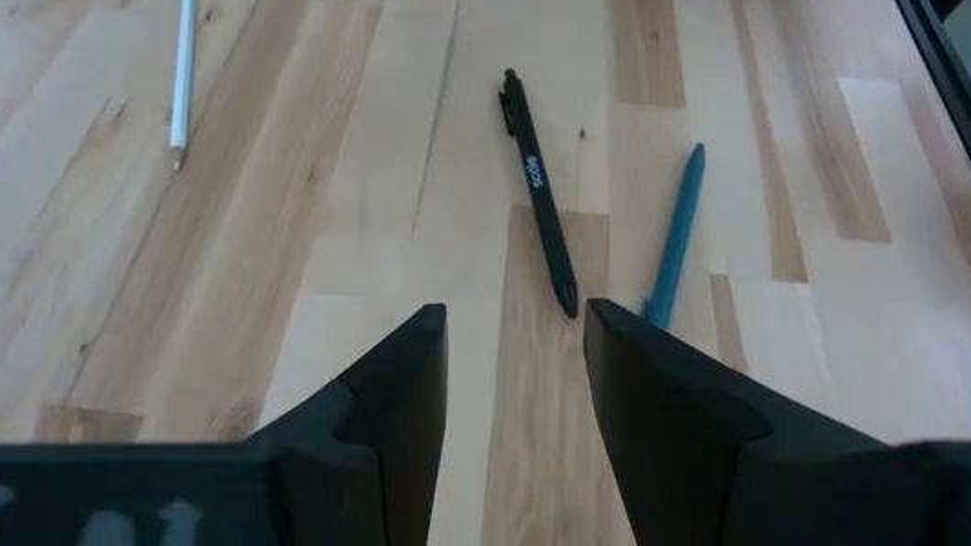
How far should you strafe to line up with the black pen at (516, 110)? 1.9 centimetres right.
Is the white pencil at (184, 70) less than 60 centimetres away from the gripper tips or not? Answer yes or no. Yes.
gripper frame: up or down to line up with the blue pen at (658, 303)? Down.
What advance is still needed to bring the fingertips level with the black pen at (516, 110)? 21.3 centimetres.
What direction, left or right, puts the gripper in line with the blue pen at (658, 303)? Right.
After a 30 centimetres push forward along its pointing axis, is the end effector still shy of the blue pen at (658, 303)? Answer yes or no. No.
